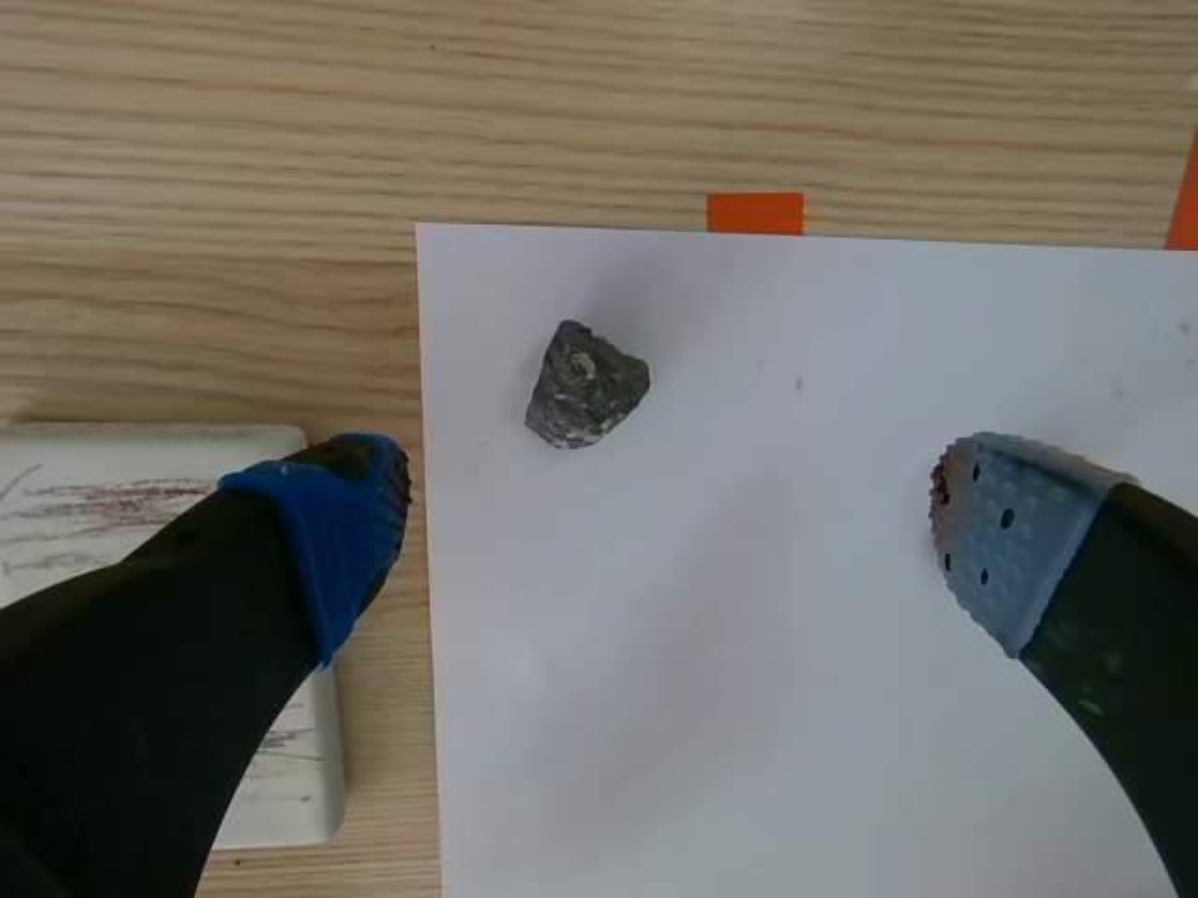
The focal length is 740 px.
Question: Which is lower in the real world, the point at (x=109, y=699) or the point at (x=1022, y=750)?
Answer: The point at (x=1022, y=750)

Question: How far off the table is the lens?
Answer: Approximately 0.154 m

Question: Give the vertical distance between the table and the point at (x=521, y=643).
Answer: Approximately 0.000 m

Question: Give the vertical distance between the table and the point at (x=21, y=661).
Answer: Approximately 0.102 m

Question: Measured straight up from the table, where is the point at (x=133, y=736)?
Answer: Approximately 0.095 m

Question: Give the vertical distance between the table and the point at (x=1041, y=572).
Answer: Approximately 0.079 m

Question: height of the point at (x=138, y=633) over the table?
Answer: Approximately 0.092 m

